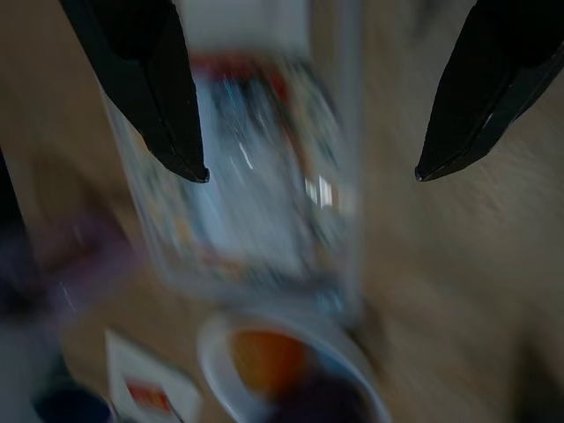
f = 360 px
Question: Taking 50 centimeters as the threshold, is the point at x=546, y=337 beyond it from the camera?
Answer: no

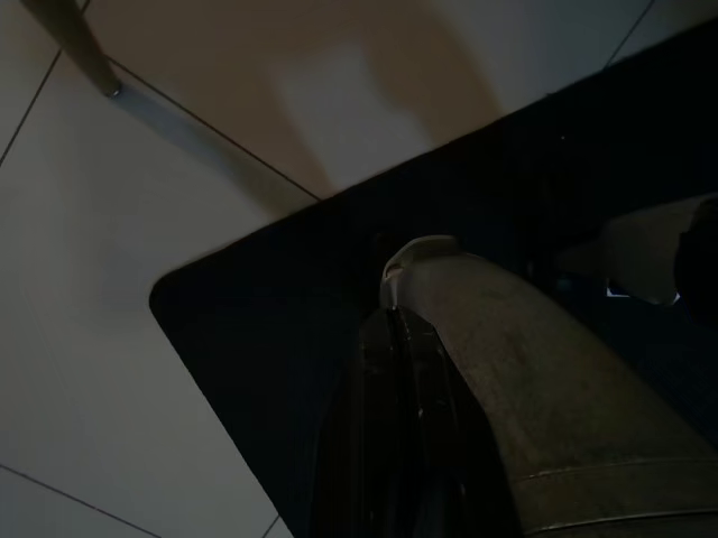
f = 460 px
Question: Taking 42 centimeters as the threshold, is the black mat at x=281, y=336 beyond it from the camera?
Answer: yes

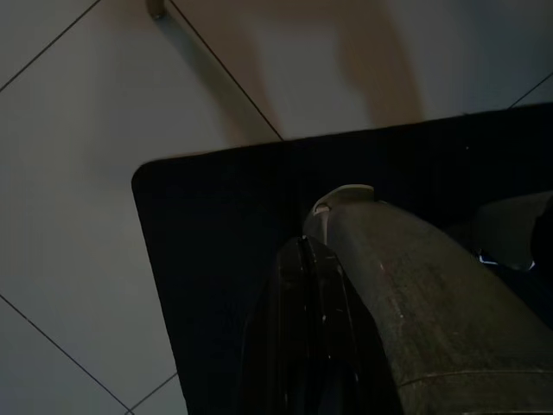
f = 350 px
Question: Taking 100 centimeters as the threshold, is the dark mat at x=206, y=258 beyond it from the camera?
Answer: no

